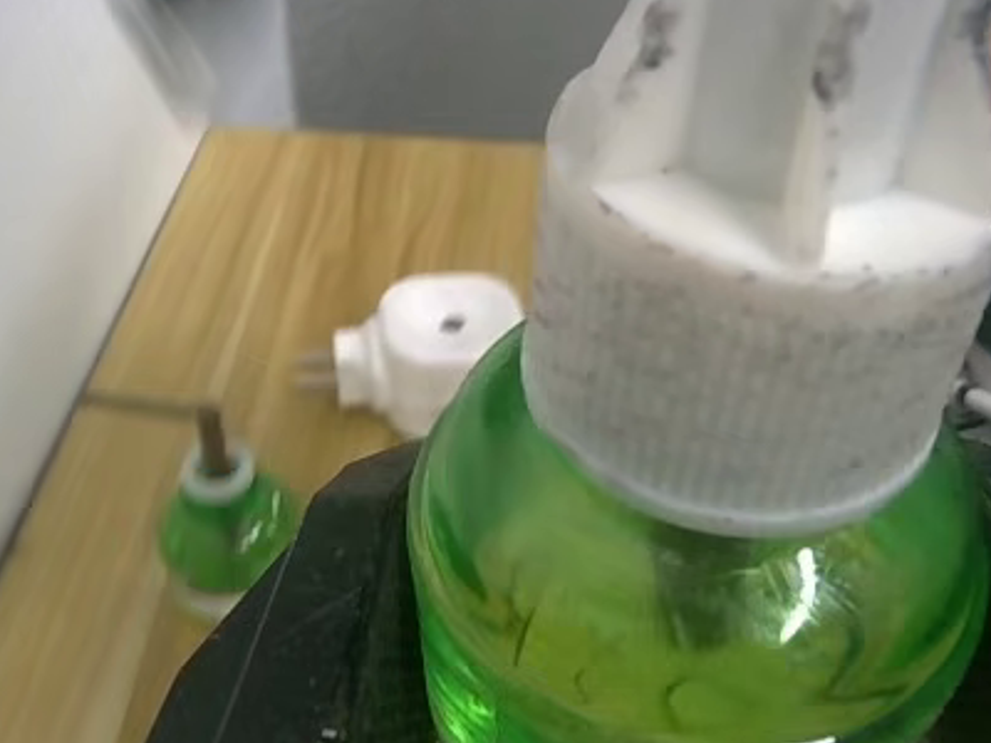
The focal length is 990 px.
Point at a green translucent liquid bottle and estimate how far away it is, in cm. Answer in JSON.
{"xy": [677, 709], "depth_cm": 6.1}
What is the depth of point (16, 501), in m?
0.330
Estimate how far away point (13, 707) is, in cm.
28.2
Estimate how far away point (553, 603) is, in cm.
6.2
